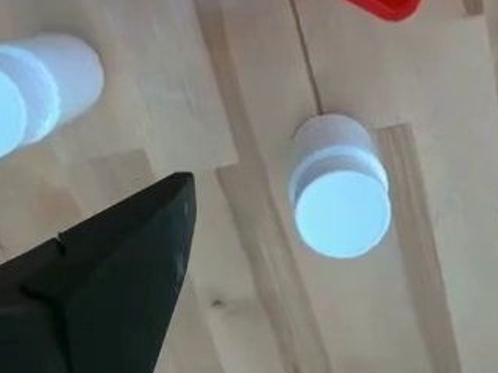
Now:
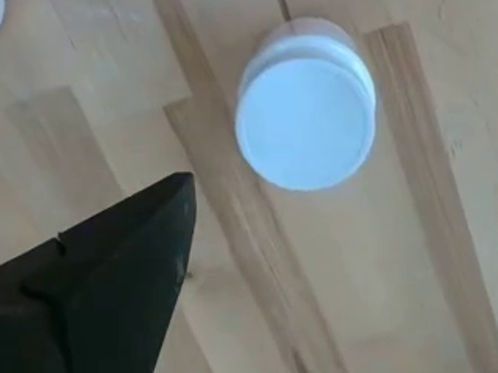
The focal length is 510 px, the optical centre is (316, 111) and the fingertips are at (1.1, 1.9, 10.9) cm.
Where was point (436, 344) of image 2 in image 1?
[410, 372]
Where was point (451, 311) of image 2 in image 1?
[425, 346]
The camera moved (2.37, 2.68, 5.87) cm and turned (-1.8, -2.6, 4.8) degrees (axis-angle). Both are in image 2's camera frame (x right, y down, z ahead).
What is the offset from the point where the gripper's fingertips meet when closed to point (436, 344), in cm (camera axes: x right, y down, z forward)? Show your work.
Same point in image 1: (410, 372)
Lens distortion: small
Without the rotation = (410, 372) rotated by (1.8, 2.6, -4.8) degrees = (453, 345)
Shift in x = 453 - 436 = 17 px
Pixels from centre = 453 - 316 = 137 px
Depth = (focal length * move right - pixels from centre * move ahead) / shift = (510 * 2.37 - 137 * 5.87) / 17 = (1208.7 - 804.19) / 17 = 404.51 / 17 = 23.8 cm
Right of the camera = (x - centre x) * depth / focal length = (436 - 316) * 23.8 / 510 = 5.6 cm
Down from the camera = (y - centre y) * depth / focal length = (344 - 111) * 23.8 / 510 = 10.9 cm
Offset = (right, down, depth) - fingertips = (5.6, 10.9, 23.8) - (1.1, 1.9, 10.9) = (4.5, 9.0, 12.9) cm
Would closing now pinch that exact spot? no
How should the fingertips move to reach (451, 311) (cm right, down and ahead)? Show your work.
Same point in image 1: (425, 346)
Lens distortion: small
Without the rotation = (425, 346) rotated by (1.8, 2.6, -4.8) degrees = (466, 319)
Shift in x = 466 - 451 = 15 px
Pixels from centre = 466 - 316 = 150 px
Depth = (focal length * move right - pixels from centre * move ahead) / shift = (510 * 2.37 - 150 * 5.87) / 15 = (1208.7 - 880.5) / 15 = 328.2 / 15 = 21.9 cm
Right of the camera = (x - centre x) * depth / focal length = (451 - 316) * 21.9 / 510 = 5.8 cm
Down from the camera = (y - centre y) * depth / focal length = (311 - 111) * 21.9 / 510 = 8.6 cm
Offset = (right, down, depth) - fingertips = (5.8, 8.6, 21.9) - (1.1, 1.9, 10.9) = (4.7, 6.7, 11.0) cm
Would closing now pinch that exact spot? no
